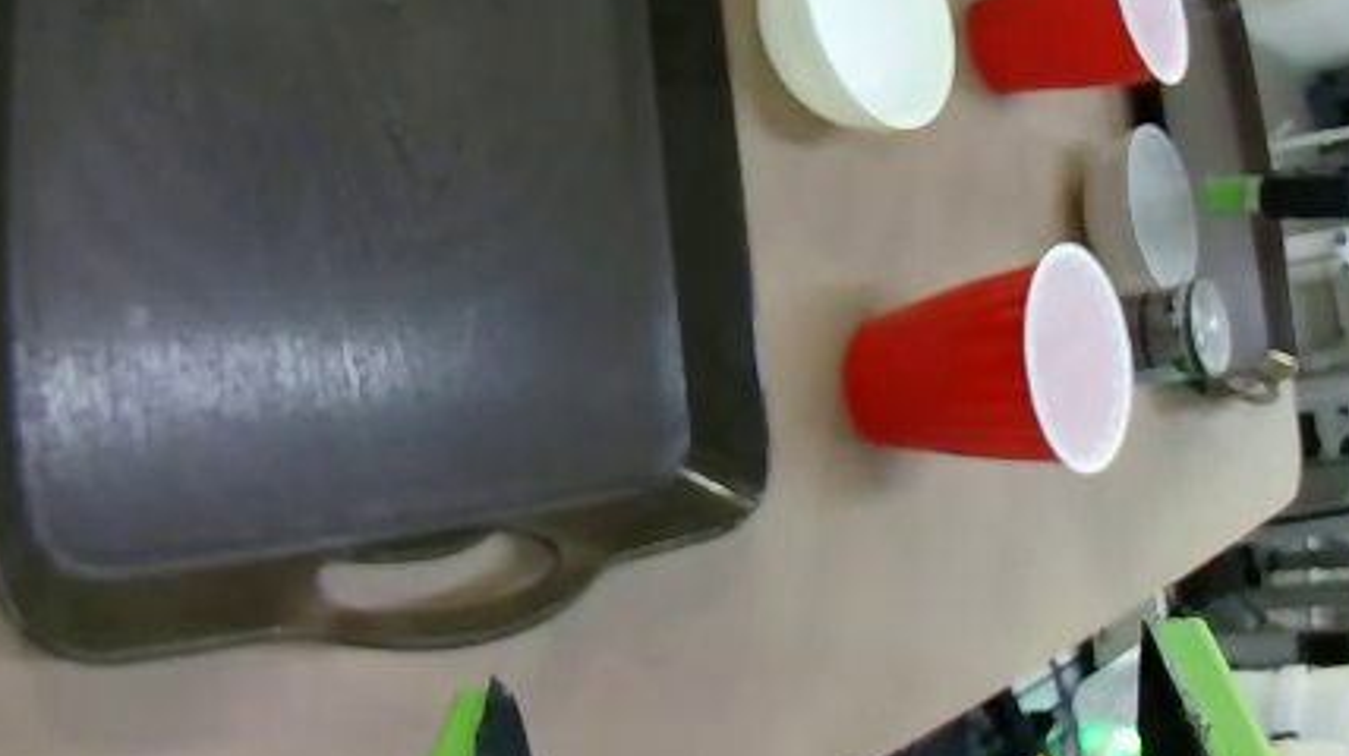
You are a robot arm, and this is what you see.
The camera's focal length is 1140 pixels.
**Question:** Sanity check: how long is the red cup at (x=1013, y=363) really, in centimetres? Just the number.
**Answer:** 13.0

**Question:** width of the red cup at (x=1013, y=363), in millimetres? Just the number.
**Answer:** 76

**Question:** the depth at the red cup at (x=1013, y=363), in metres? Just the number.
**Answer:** 0.451

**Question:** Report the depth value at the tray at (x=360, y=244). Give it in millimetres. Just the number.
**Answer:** 337

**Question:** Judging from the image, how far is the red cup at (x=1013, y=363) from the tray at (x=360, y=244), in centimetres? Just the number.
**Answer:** 25.5

